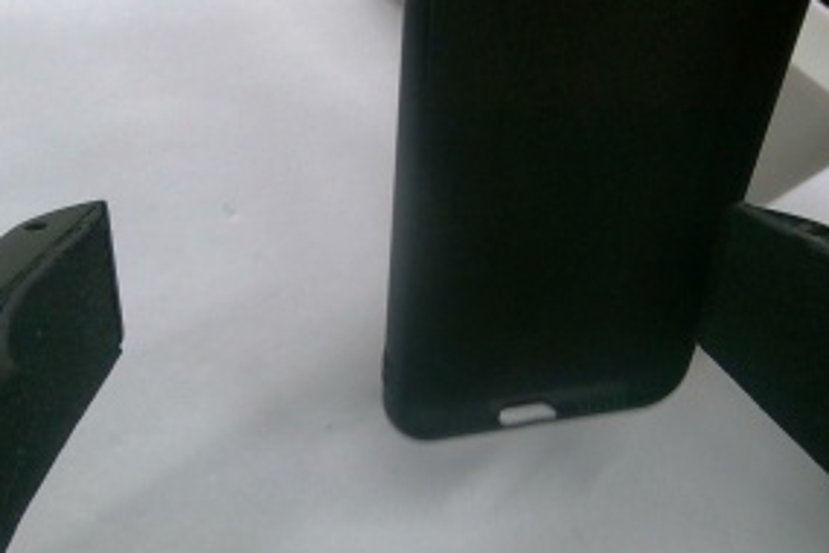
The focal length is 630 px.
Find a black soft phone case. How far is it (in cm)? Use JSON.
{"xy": [597, 53], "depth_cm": 11.7}
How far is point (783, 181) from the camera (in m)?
0.247
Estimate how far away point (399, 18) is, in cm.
32.5
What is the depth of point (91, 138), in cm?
20.9
